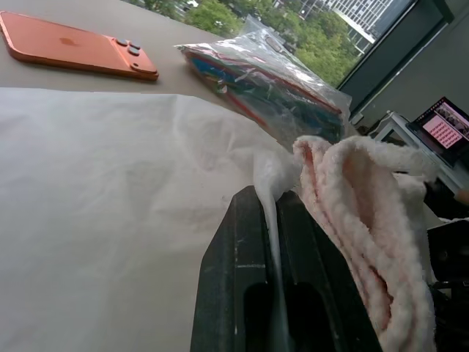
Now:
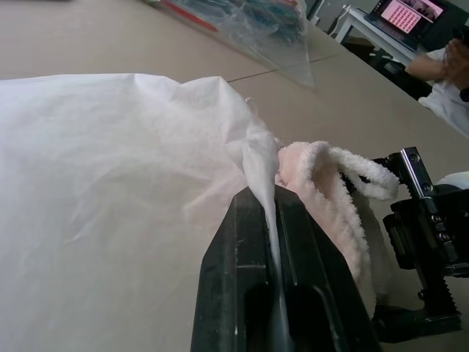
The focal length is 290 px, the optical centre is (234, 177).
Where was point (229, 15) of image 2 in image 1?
[279, 114]
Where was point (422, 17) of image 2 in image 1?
[463, 137]
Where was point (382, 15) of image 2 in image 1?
[424, 126]
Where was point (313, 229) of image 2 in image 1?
on the gripper
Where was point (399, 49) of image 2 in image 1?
[436, 161]
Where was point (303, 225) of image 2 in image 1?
on the gripper
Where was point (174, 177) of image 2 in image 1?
hidden
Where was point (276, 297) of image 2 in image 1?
on the gripper
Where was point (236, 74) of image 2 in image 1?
hidden
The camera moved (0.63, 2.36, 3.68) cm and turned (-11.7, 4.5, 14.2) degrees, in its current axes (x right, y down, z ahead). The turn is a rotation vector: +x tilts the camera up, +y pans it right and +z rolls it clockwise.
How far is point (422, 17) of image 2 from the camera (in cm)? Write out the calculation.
Same point in image 1: (463, 137)
Lens distortion: small
With the camera's turn undone = (463, 137) rotated by (11.7, -4.5, -14.2) degrees = (418, 24)
Parallax in y = 24 - 17 = 7 px, too small to triangulate
Estimated depth: about 144.1 cm
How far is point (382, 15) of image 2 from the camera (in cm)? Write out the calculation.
Same point in image 1: (424, 126)
Lens distortion: small
With the camera's turn undone = (424, 126) rotated by (11.7, -4.5, -14.2) degrees = (380, 21)
Parallax in y = 21 - 15 = 6 px, too small to triangulate
Estimated depth: about 150.4 cm
